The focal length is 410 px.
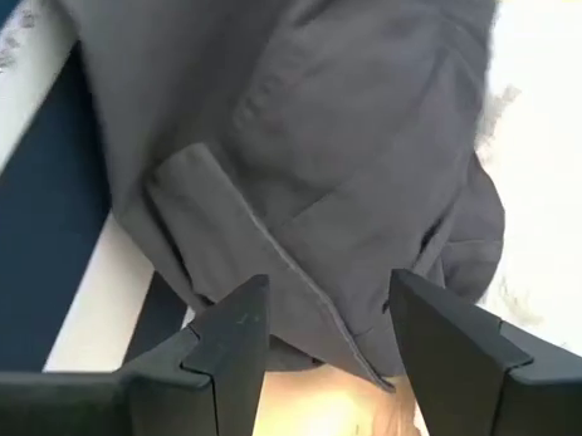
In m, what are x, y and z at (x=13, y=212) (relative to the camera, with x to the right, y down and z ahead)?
(-0.110, -0.002, 0.161)

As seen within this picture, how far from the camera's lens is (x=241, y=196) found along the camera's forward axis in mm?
178

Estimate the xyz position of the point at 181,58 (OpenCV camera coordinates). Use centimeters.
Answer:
(-4.4, -6.4, 16.4)

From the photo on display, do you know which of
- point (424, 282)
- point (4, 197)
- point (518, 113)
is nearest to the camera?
point (424, 282)

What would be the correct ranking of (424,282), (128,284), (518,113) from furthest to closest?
(518,113) → (128,284) → (424,282)

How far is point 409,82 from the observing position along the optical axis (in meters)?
0.174

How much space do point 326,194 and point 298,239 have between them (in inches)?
0.94

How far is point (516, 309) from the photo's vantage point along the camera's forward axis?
28.9 centimetres

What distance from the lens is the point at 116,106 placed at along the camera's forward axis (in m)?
0.164

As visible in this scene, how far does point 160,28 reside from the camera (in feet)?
0.509

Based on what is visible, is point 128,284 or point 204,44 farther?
point 128,284

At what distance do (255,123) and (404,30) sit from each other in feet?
0.238

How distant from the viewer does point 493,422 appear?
0.200 ft

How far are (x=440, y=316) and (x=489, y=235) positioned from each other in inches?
7.01

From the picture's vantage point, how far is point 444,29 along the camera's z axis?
174mm

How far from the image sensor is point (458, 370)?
0.232ft

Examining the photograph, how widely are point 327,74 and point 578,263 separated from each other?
0.253 meters

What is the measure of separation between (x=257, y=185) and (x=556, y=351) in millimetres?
135

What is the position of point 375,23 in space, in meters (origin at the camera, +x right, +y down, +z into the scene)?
(0.034, -0.079, 0.164)

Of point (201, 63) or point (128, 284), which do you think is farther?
point (128, 284)

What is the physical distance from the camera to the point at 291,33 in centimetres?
16.1

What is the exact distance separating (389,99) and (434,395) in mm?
127
